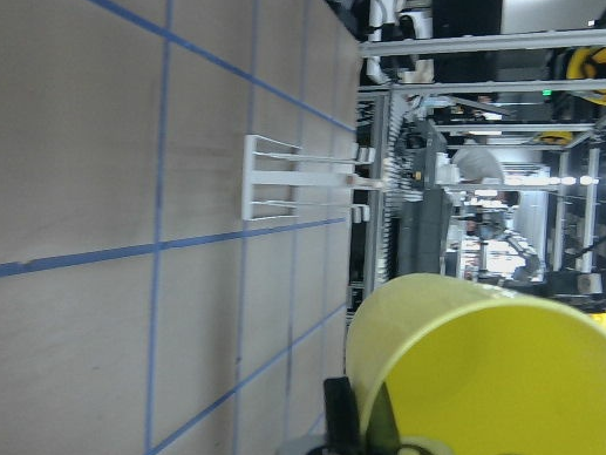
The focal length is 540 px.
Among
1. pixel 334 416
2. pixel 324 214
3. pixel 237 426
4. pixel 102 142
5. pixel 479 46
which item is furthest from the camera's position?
pixel 479 46

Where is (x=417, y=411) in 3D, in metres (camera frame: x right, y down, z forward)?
(0.043, 0.069, 0.204)

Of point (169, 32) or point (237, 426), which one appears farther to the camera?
point (237, 426)

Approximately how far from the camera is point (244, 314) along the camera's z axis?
93.8 cm

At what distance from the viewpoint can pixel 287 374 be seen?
109.8 cm

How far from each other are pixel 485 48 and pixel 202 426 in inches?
47.73

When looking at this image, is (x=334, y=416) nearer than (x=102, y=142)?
Yes

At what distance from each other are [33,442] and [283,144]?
61.7 centimetres

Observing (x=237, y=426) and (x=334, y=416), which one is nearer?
(x=334, y=416)

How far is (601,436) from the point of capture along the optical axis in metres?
0.16

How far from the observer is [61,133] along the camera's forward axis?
53.5 cm

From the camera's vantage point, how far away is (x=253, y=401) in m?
0.98

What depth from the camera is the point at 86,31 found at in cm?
55.2

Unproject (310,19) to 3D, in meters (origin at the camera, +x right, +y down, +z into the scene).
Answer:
(0.015, -0.433, 1.122)

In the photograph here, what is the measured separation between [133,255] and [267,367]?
442 millimetres

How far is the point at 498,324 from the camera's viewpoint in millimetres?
190

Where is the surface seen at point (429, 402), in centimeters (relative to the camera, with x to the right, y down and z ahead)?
(4.7, 6.6, 20.4)

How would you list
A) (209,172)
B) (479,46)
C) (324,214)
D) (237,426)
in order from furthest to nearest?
(479,46) > (324,214) > (237,426) > (209,172)

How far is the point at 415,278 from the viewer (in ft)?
0.67

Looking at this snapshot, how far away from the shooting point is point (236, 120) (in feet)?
2.86

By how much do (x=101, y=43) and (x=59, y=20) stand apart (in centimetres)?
6.1

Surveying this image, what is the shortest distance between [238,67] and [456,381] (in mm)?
742

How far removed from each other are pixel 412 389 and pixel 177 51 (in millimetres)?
619
